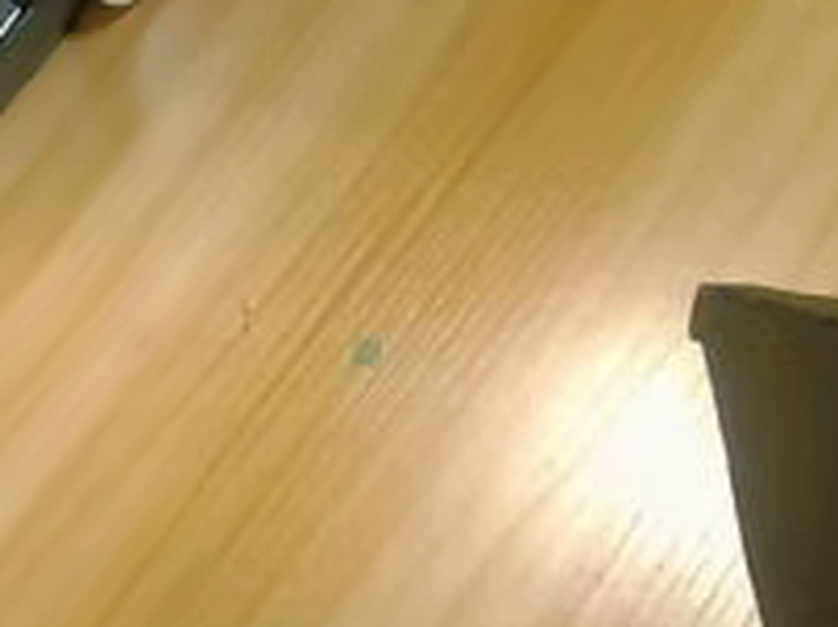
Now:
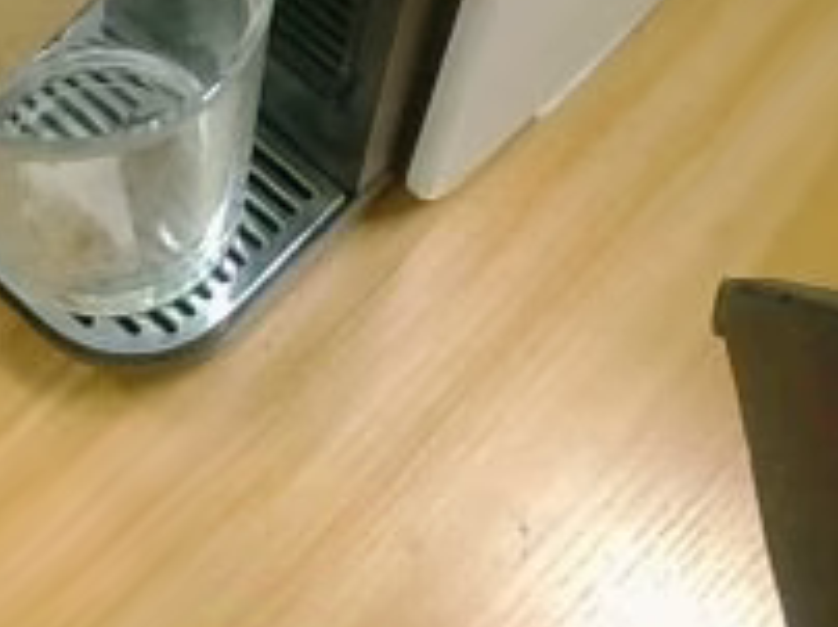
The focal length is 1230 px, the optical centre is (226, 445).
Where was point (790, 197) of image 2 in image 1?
out of view
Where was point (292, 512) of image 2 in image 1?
[22, 325]
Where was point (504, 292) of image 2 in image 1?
[210, 85]
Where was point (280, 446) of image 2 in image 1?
[5, 265]
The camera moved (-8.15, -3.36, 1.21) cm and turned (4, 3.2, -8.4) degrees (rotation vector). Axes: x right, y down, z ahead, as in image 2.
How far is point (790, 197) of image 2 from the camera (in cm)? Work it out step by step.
Same point in image 1: out of view, so can't triangulate
Estimated depth ≈ 32.6 cm
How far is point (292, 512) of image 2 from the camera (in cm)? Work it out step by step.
Same point in image 1: (22, 325)
Lens distortion: small
Corrected for the turn = (22, 325) rotated by (-4, -3.2, 8.4) degrees = (-34, 376)
Shift in x = -34 - 292 = -326 px
Pixels from centre = -34 - 226 = -260 px
Depth = (focal length × move right - pixels from centre × move ahead) / shift = (1230 × (-8.15) - (-260) × 1.21) / (-326) = (-10024.5 - (-314.6)) / (-326) = -9709.9 / (-326) = 29.8 cm
